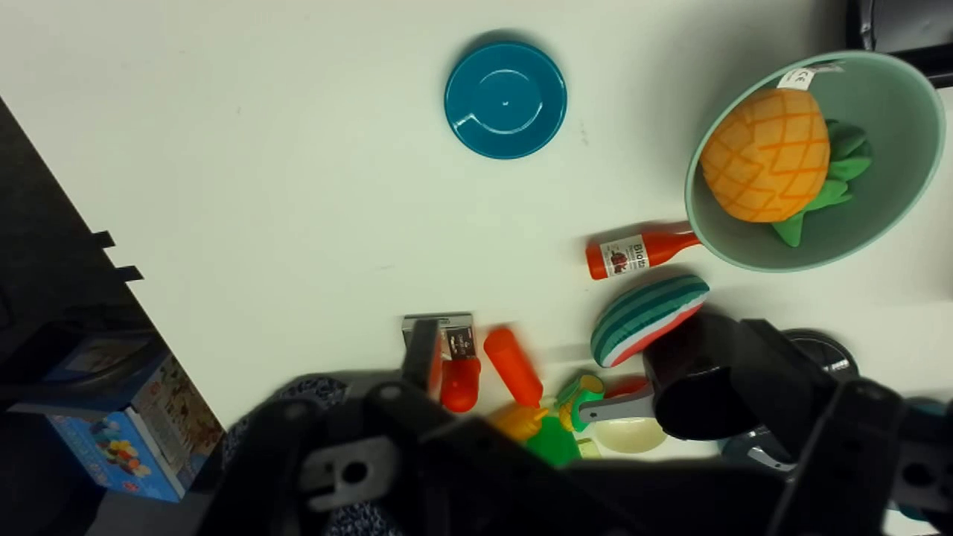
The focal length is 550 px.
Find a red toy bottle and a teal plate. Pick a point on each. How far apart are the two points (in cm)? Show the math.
Red toy bottle: pixel (640, 252), depth ≈ 49.3 cm
Teal plate: pixel (505, 101), depth ≈ 44.8 cm
Offset in the image plane ≈ 17.4 cm
Depth offset = 49.3 − 44.8 = 4.5 cm
Distance = √(offset in the image plane² + depth offset²) = √(17.4² + 4.5²) = 18.0 cm
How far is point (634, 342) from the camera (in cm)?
52.8
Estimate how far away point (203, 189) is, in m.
0.521
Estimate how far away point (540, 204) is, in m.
0.504
